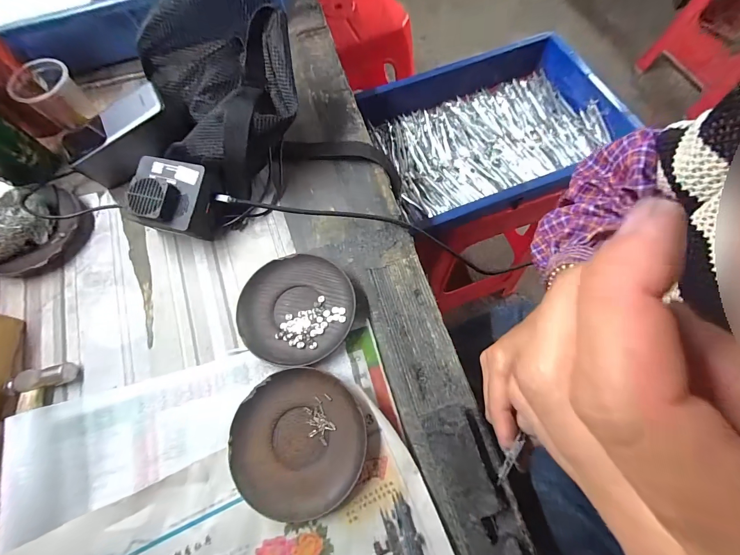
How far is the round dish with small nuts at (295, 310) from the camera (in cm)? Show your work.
Opposite edges: (235, 310), (356, 310)
Physical span parallel to the image plane ≈ 12.4 cm
Apparent span = 356 - 235 = 121 px
Focal length ≈ 320 px
Depth = focal length * physical span / apparent span = 320 * 12.4 / 121 = 32.8 cm
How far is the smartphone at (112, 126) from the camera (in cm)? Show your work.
Opposite edges: (69, 158), (159, 100)
Physical span parallel to the image plane ≈ 12.3 cm
Apparent span = sqrt((159 - 69)^2 + (158 - 100)^2) = 107 px
Depth = focal length * physical span / apparent span = 320 * 12.3 / 107 = 36.8 cm
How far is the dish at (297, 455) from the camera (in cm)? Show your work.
Opposite edges: (297, 367), (297, 523)
Physical span parallel to the image plane ≈ 13.9 cm
Apparent span = 523 - 367 = 156 px
Depth = focal length * physical span / apparent span = 320 * 13.9 / 156 = 28.5 cm
